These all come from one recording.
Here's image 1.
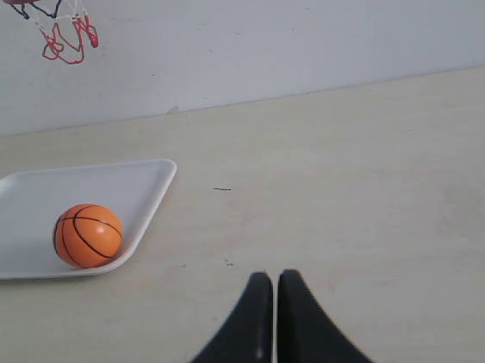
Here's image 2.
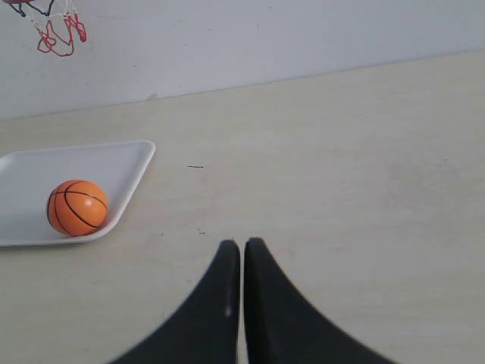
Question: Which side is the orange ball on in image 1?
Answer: left

